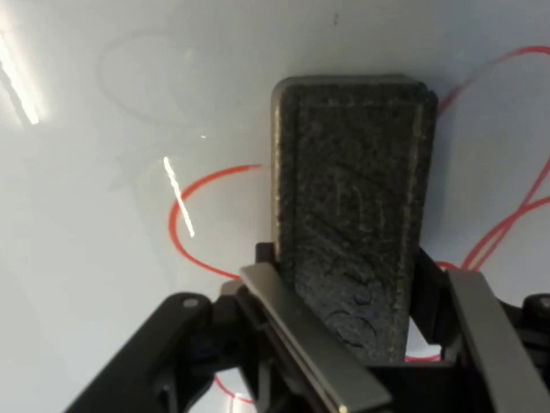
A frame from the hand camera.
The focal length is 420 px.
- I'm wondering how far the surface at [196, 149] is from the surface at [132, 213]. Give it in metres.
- My estimate is 0.039 metres.
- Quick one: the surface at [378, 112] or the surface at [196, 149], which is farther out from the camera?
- The surface at [196, 149], it's more distant.
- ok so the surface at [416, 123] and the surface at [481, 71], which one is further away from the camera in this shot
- The surface at [481, 71] lies farther out.
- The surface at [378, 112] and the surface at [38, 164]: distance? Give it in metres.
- I get 0.130 metres.
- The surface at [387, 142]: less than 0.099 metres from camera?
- No.
